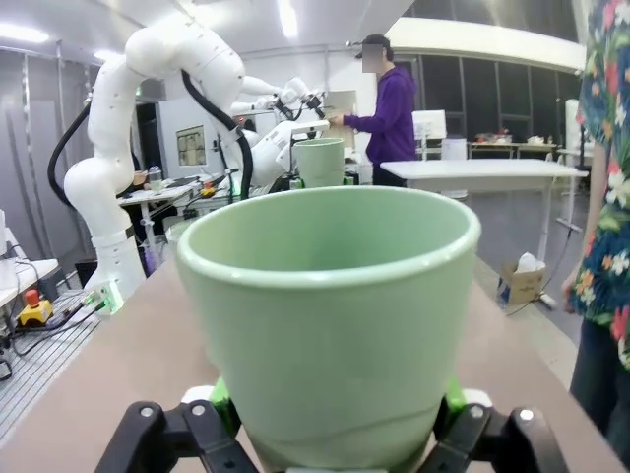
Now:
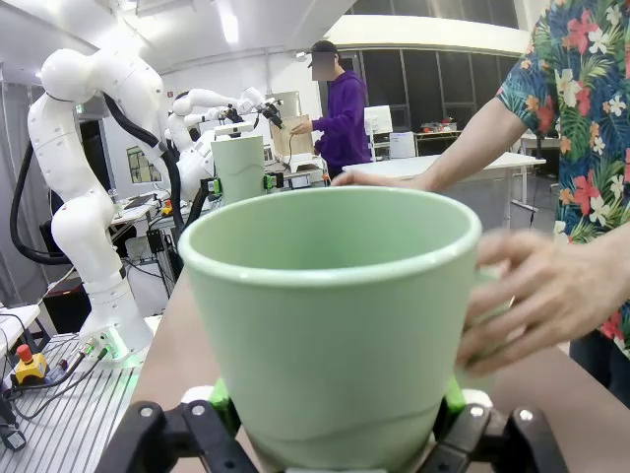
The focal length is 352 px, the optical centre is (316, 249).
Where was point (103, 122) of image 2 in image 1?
[160, 106]
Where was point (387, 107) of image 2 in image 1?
[441, 113]
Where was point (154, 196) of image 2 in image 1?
[196, 179]
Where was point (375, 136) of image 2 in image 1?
[428, 141]
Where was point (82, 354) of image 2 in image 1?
[81, 303]
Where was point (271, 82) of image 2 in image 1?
[329, 79]
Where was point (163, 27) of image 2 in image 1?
[221, 16]
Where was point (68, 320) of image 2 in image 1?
hidden
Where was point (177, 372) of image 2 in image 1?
[141, 319]
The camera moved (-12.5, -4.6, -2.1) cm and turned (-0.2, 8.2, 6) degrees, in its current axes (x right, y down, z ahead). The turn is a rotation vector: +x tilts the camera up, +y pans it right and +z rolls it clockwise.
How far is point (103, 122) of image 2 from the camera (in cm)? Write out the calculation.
Match in image 1: (160, 106)
Lens distortion: too large to triangulate
Estimated depth ≈ 555.9 cm
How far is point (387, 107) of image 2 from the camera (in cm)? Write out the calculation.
Match in image 1: (441, 113)
Lens distortion: too large to triangulate
Estimated depth ≈ 513.7 cm
